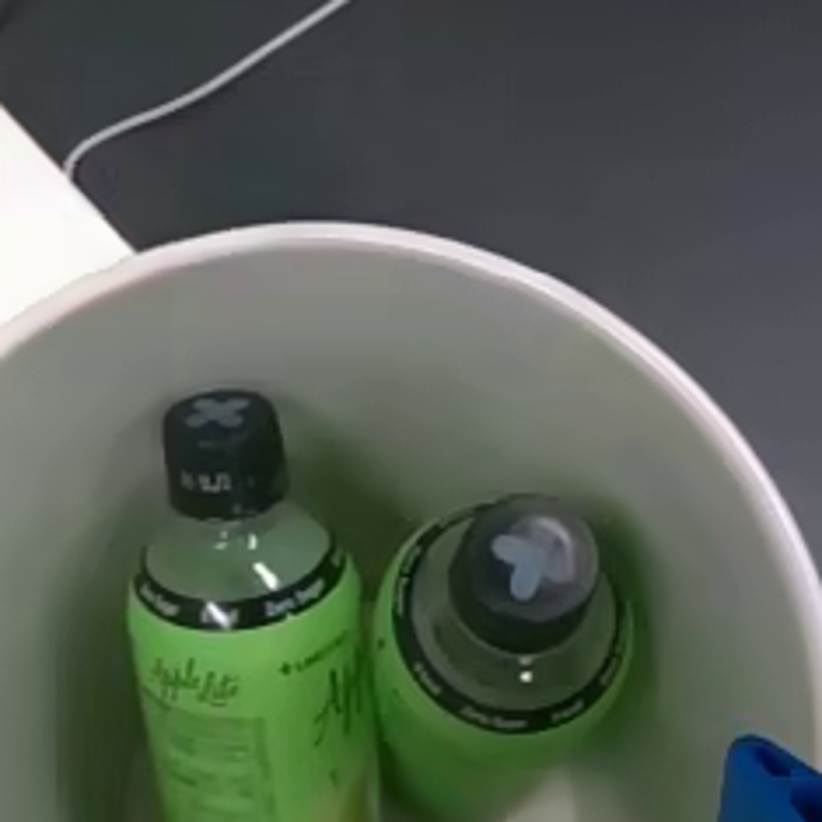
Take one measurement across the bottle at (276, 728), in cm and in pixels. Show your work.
Actual size ≈ 6.1 cm
Opposite edges: (149, 742), (371, 719)
Size in pixels = √((371 − 149)² + (742 − 719)²) = 223 px
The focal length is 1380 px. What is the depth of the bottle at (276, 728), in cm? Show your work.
Distance = focal length × actual size / size in pixels = 1380 × 6.1 / 223 = 37.7 cm
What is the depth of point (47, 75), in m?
1.53
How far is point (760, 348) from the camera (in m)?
1.28
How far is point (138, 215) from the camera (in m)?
1.44
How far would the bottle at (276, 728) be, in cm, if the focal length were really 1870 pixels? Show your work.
Distance = focal length × actual size / size in pixels = 1870 × 6.1 / 223 = 51.2 cm
